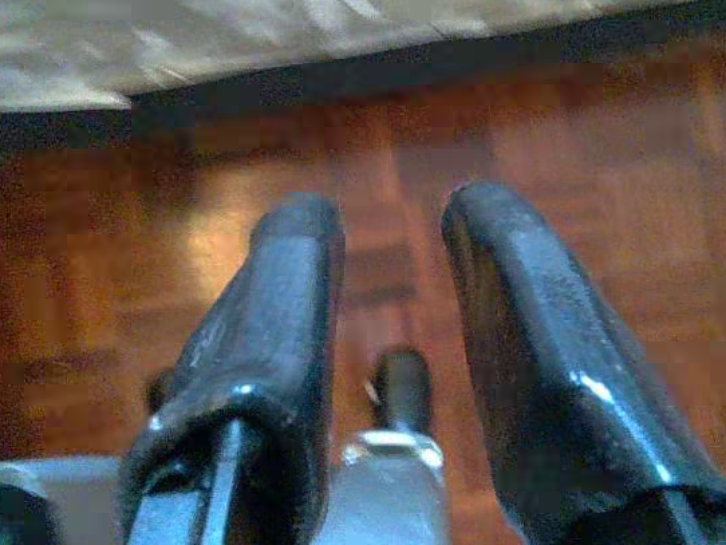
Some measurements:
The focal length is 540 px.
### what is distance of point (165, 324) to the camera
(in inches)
Approximately 27.6 in.

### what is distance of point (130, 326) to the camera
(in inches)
Approximately 27.6 in.

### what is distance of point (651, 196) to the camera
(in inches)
Approximately 26.4 in.

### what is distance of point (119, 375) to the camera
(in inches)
Approximately 28.1 in.

